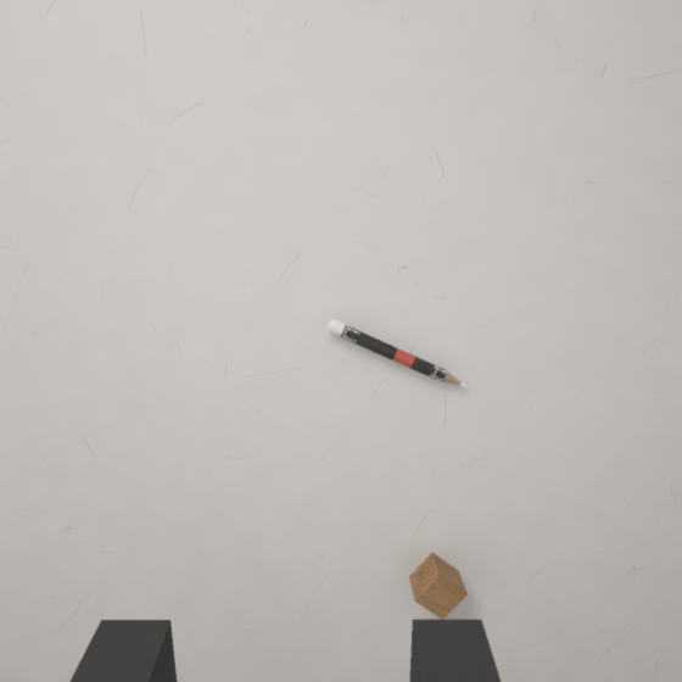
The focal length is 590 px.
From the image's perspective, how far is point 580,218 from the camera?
32.6 centimetres

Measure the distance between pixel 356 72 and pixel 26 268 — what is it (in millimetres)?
205

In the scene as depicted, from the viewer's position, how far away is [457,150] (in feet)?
1.03

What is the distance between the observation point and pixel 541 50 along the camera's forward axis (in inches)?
11.87

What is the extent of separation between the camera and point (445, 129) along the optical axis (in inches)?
12.20

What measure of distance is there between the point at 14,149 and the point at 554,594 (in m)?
0.42

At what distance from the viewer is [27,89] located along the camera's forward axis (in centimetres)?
29.5

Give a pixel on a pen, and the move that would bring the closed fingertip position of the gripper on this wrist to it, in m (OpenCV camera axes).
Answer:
(391,352), offset (0.038, -0.055, 0.217)

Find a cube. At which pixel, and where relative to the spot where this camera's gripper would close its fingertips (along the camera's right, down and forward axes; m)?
(437, 586), offset (0.069, 0.089, 0.243)

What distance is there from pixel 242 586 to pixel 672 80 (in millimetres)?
388

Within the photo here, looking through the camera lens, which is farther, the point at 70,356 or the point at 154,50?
the point at 70,356

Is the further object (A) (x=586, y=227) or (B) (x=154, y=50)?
(A) (x=586, y=227)

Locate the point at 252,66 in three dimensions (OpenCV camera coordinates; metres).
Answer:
(-0.045, -0.139, 0.297)

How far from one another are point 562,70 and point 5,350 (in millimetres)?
339

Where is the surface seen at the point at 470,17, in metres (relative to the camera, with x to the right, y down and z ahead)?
(0.065, -0.163, 0.296)

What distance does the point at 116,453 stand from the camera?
0.35 metres

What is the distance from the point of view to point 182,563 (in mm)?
375

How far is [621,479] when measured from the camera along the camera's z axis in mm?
373

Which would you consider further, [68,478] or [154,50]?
[68,478]
